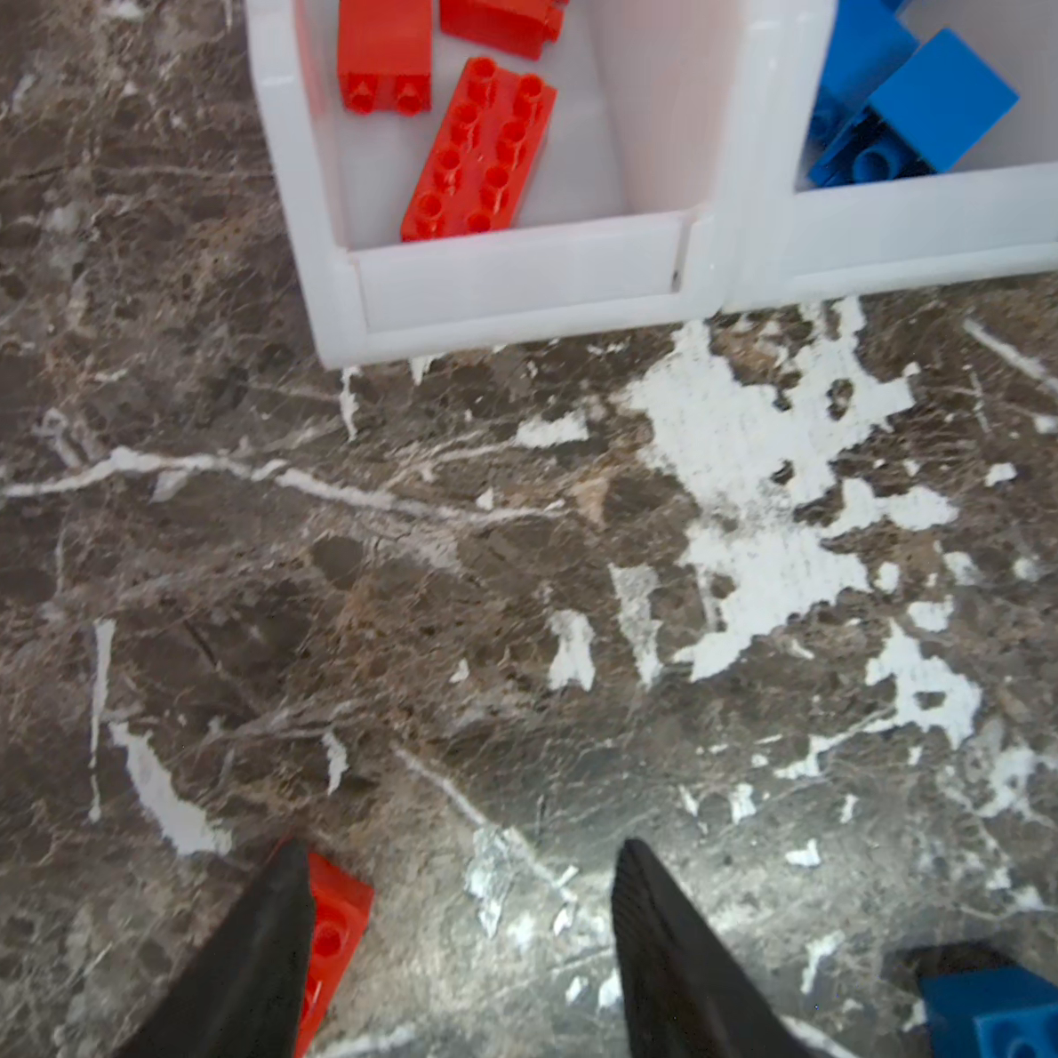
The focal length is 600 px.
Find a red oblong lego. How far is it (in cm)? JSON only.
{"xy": [472, 187], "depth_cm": 19.2}
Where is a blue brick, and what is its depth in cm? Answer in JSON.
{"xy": [999, 1020], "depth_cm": 16.1}
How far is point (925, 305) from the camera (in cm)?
21.1
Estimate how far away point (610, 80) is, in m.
0.213
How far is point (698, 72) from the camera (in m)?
0.156
